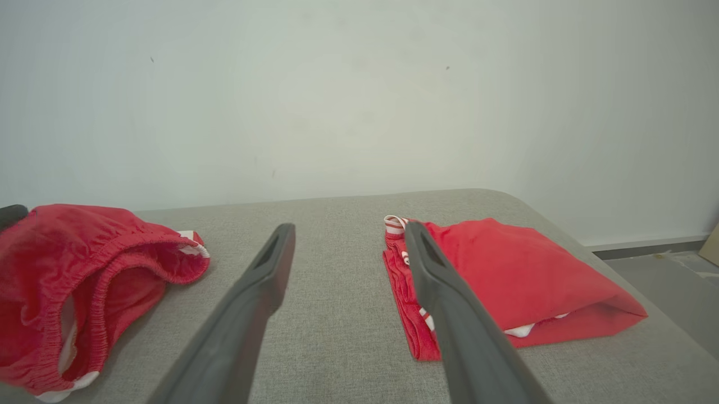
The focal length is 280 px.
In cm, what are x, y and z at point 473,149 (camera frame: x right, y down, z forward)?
(25.9, -16.9, 62.8)

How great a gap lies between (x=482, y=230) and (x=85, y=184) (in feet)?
2.738

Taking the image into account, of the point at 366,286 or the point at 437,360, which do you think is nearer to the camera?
the point at 437,360

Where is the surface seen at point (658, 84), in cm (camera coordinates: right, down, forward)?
(67.3, -31.3, 58.2)

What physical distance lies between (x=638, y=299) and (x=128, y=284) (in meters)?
0.516

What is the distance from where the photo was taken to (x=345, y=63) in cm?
53.4

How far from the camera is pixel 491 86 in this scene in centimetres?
57.1

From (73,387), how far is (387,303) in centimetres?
25.9

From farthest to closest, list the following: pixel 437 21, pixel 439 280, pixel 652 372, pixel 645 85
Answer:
1. pixel 645 85
2. pixel 437 21
3. pixel 652 372
4. pixel 439 280

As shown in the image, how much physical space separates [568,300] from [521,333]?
0.173ft

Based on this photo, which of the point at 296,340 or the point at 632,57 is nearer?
the point at 296,340

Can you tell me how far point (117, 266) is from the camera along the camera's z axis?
225 millimetres

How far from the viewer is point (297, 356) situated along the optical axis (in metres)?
0.229

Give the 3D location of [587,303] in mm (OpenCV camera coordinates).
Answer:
(198, 70, 234)

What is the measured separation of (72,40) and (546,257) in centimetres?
85.0

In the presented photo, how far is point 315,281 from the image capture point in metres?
0.298

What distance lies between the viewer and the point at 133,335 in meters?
0.243

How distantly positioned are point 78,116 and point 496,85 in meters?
0.872

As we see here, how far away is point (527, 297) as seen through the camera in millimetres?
238

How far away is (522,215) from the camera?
450 mm

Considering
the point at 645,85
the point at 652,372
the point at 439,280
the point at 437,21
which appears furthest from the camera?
the point at 645,85

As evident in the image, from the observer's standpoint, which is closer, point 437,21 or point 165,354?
point 165,354

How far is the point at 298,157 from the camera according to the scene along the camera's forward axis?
612 millimetres
